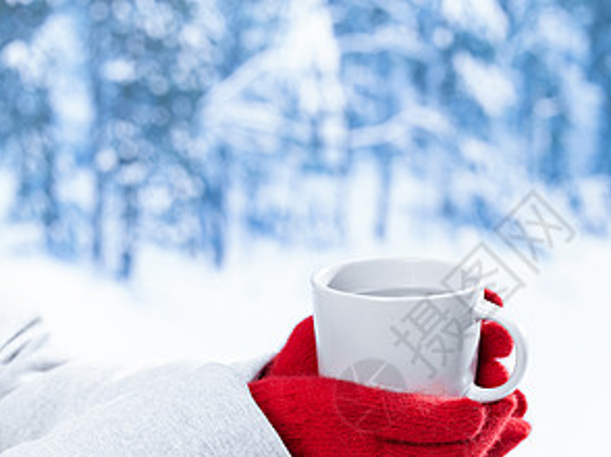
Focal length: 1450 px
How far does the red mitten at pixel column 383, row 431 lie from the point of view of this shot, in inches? 29.0 in.
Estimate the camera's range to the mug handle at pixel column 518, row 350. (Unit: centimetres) 76.1 cm.
